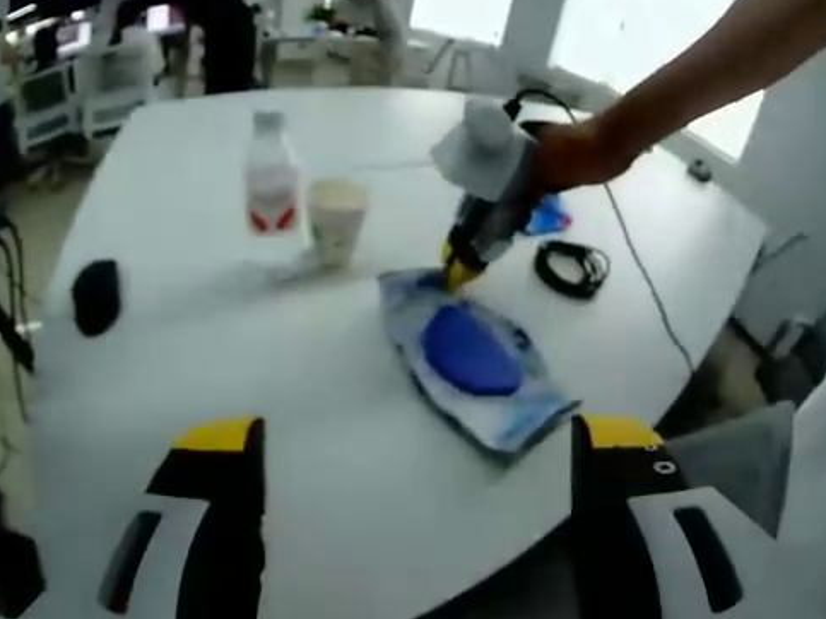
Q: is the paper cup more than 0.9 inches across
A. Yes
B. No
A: A
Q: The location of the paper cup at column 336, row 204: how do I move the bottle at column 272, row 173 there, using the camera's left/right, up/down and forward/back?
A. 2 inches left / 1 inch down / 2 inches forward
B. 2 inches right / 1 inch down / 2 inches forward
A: B
